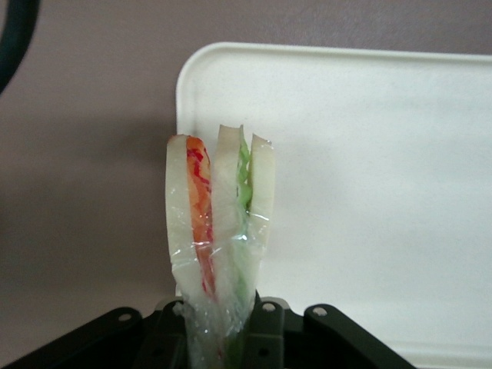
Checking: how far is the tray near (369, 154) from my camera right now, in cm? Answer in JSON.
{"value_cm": 22.4}

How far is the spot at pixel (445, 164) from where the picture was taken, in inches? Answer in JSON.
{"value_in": 8.8}

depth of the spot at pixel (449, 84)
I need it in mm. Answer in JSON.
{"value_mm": 207}

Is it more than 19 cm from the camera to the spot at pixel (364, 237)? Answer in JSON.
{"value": true}

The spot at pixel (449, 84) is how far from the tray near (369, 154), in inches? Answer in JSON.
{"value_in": 2.8}

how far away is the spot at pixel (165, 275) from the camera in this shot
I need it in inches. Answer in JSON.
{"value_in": 10.4}

